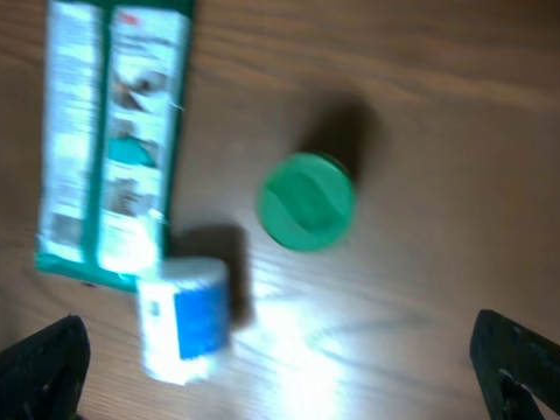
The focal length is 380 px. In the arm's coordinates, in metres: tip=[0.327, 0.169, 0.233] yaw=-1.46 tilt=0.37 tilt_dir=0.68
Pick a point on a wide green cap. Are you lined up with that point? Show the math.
Wide green cap: pixel (306, 197)
Going straight down, the gripper lands at: (324, 233)
Gap right in the picture ≈ -0.013 m
Gap up in the picture ≈ 0.024 m
Picture right, in the arm's axes = (cos(yaw), sin(yaw)) = (cos(-1.46), sin(-1.46)) = (0.111, -0.994)
Picture up, in the arm's axes = (-sin(yaw), cos(yaw)) = (0.994, 0.111)
Move = gap right · picture right + gap up · picture up = -0.013 · (0.111, -0.994) + 0.024 · (0.994, 0.111) = (0.022, 0.016) m
New position = tip + move = (0.327, 0.169) + (0.022, 0.016) = (0.349, 0.185) m
Distance to move = √(0.022² + 0.016²) = 0.027 m
Lined up (within 0.02 m)? 0.027 ≥ 0.02, so no
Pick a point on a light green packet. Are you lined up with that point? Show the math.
Light green packet: pixel (117, 41)
Going straight down, the gripper lands at: (324, 233)
Gap right in the picture ≈ -0.188 m
Gap up in the picture ≈ 0.153 m
Picture right, in the arm's axes = (cos(yaw), sin(yaw)) = (cos(-1.46), sin(-1.46)) = (0.111, -0.994)
Picture up, in the arm's axes = (-sin(yaw), cos(yaw)) = (0.994, 0.111)
Move = gap right · picture right + gap up · picture up = -0.188 · (0.111, -0.994) + 0.153 · (0.994, 0.111) = (0.131, 0.204) m
New position = tip + move = (0.327, 0.169) + (0.131, 0.204) = (0.458, 0.373) m
Distance to move = √(0.131² + 0.204²) = 0.242 m
Lined up (within 0.02 m)? 0.242 ≥ 0.02, so no
